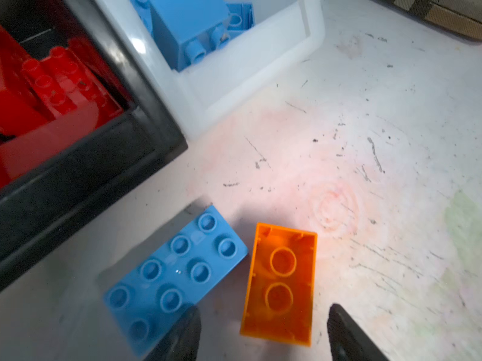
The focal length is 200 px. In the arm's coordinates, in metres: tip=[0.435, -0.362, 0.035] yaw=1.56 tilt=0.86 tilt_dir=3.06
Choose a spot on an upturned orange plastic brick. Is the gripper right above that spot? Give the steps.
Upturned orange plastic brick: pixel (280, 281)
Where the gripper would land: (264, 307)
Error right in the picture ≈ 0.007 m
Error up in the picture ≈ 0.011 m
Picture right, in the arm's axes = (cos(yaw), sin(yaw)) = (cos(1.56), sin(1.56)) = (0.011, 1.000)
Picture up, in the arm's axes = (-sin(yaw), cos(yaw)) = (-1.000, 0.011)
Move = error right · picture right + error up · picture up = 0.007 · (0.011, 1.000) + 0.011 · (-1.000, 0.011) = (-0.011, 0.007) m
Goal = tip + move = (0.435, -0.362) + (-0.011, 0.007) = (0.424, -0.355) m
Length of the move = √((-0.011)² + 0.007²) = 0.013 m
Lined up (within 0.02 m)? 0.013 < 0.02, so yes
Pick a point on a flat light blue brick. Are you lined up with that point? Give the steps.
Flat light blue brick: pixel (175, 278)
Where the gripper would land: (264, 307)
Error right in the picture ≈ -0.042 m
Error up in the picture ≈ 0.013 m
Picture right, in the arm's axes = (cos(yaw), sin(yaw)) = (cos(1.56), sin(1.56)) = (0.011, 1.000)
Picture up, in the arm's axes = (-sin(yaw), cos(yaw)) = (-1.000, 0.011)
Move = error right · picture right + error up · picture up = -0.042 · (0.011, 1.000) + 0.013 · (-1.000, 0.011) = (-0.013, -0.042) m
Goal = tip + move = (0.435, -0.362) + (-0.013, -0.042) = (0.422, -0.404) m
Length of the move = √((-0.013)² + (-0.042)²) = 0.044 m
Lined up (within 0.02 m)? 0.044 ≥ 0.02, so no
